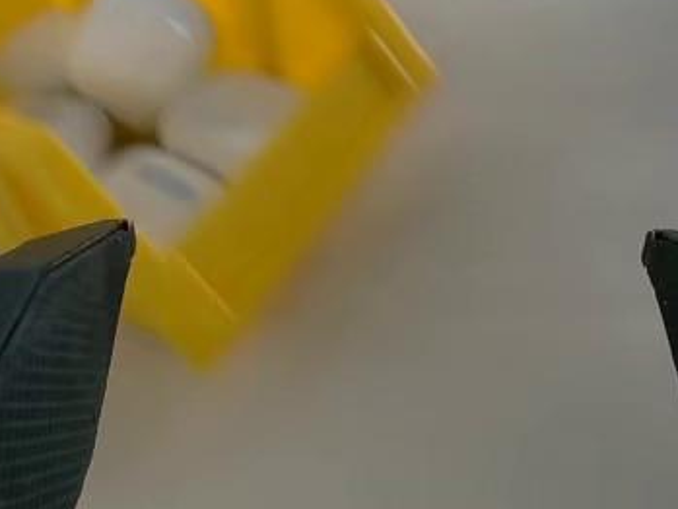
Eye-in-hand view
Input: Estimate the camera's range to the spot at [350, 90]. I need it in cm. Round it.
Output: Approx. 22 centimetres
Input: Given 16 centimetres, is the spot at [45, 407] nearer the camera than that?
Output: Yes
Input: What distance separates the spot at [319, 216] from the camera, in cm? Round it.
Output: Approx. 22 centimetres
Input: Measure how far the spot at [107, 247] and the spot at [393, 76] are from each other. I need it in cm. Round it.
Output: Approx. 16 centimetres
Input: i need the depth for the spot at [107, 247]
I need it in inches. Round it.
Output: Approx. 4 inches
